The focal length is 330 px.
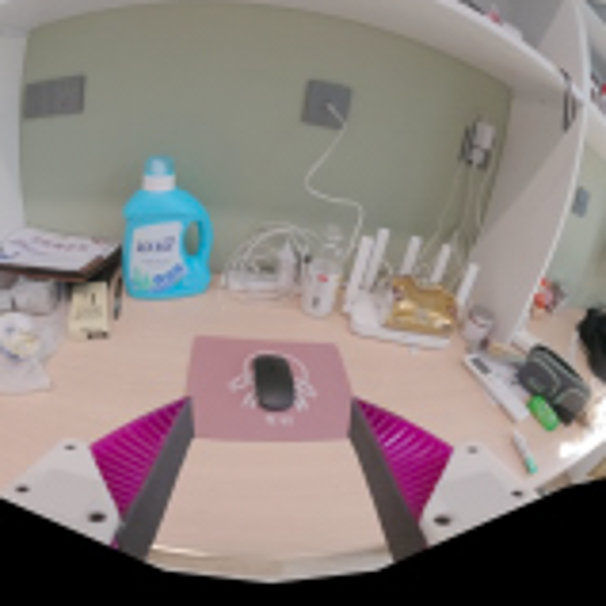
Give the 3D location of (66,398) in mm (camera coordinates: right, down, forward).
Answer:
(-337, 147, 380)

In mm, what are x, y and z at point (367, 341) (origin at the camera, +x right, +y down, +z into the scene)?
(129, 76, 653)

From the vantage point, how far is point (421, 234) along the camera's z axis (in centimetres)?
76.4

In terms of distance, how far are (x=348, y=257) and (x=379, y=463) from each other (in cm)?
69.5

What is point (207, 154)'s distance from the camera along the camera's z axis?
0.60 meters

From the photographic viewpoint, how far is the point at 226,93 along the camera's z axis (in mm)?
537

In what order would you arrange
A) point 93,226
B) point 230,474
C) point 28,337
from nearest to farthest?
point 230,474 → point 28,337 → point 93,226

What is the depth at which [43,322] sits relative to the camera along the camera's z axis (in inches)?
18.18

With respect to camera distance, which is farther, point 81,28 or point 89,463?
point 81,28

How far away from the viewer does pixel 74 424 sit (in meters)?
0.35

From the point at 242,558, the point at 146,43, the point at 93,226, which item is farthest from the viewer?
the point at 93,226

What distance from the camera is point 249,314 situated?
0.65m

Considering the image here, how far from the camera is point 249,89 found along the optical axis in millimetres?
539

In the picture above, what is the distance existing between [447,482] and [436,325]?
1.931 feet

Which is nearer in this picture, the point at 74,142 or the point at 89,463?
the point at 89,463

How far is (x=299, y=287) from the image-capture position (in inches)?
28.61

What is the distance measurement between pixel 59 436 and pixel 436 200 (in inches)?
33.76

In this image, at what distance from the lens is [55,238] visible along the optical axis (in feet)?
2.00

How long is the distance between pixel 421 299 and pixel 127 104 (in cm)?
70.7

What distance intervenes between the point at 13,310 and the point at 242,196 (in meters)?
0.54

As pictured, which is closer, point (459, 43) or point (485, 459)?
point (485, 459)

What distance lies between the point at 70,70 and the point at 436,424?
980mm

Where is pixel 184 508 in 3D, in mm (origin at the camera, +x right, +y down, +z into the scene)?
(-129, 242, 313)
